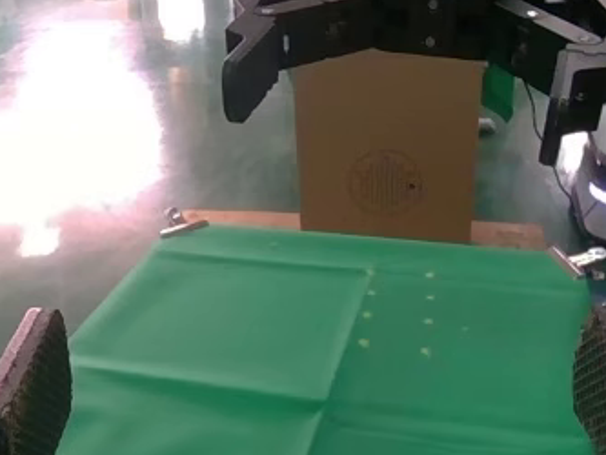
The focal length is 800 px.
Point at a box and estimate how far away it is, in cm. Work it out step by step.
Position in the image: (383, 102)
Edge pixels: (298, 138), (476, 151)
Apparent size = √((476 - 298)² + (151 - 138)²) = 178 px
Physical size ≈ 35.5 cm
Distance from the camera = focal length × physical size / apparent size = 800 × 35.5 / 178 = 159.6 cm
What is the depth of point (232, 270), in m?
1.025
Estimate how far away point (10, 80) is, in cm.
330.5
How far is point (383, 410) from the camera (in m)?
0.802
